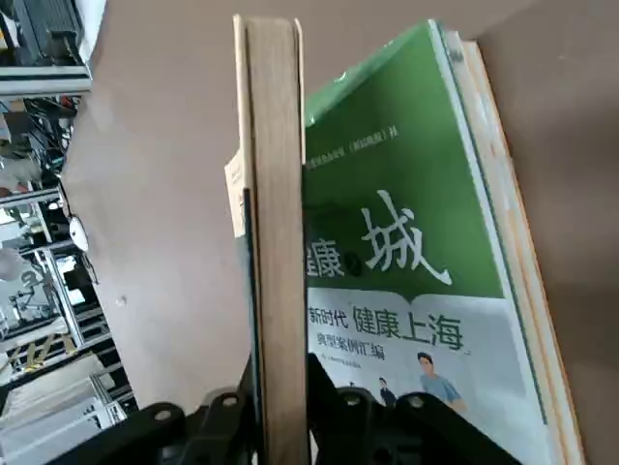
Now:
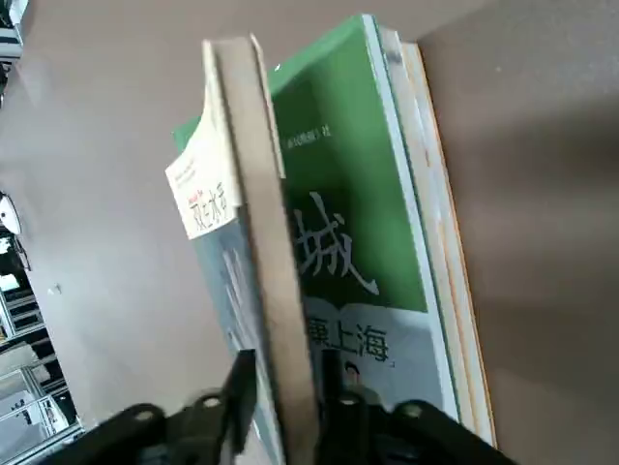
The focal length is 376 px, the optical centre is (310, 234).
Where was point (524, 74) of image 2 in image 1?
[592, 59]
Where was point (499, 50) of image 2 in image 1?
[563, 39]
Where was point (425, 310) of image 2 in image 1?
[500, 296]
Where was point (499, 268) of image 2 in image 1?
[573, 254]
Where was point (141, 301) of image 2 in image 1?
[204, 308]
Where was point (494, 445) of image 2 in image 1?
[578, 436]
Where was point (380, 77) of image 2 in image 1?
[446, 73]
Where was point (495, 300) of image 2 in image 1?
[570, 287]
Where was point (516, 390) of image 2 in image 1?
[600, 378]
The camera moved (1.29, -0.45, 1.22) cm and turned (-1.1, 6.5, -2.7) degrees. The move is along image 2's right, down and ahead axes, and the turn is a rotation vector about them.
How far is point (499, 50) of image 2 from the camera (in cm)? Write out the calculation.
Match in image 1: (563, 39)
Lens distortion: small
With the camera's turn undone = (563, 39) rotated by (1.1, -6.5, 2.7) degrees = (516, 54)
Shift in x = 516 − 499 = 17 px
Pixels from centre = 516 − 310 = 206 px
Depth = (focal length × move right − pixels from centre × move ahead) ÷ shift = (376 × 1.29 − 206 × 1.22) ÷ 17 = (485.04 − 251.32) ÷ 17 = 233.72 ÷ 17 = 13.7 cm
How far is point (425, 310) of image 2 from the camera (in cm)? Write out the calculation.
Match in image 1: (500, 296)
Lens distortion: small
With the camera's turn undone = (500, 296) rotated by (1.1, -6.5, 2.7) degrees = (446, 293)
Shift in x = 446 − 425 = 21 px
Pixels from centre = 446 − 310 = 136 px
Depth = (focal length × move right − pixels from centre × move ahead) ÷ shift = (376 × 1.29 − 136 × 1.22) ÷ 21 = (485.04 − 165.92) ÷ 21 = 319.12 ÷ 21 = 15.2 cm
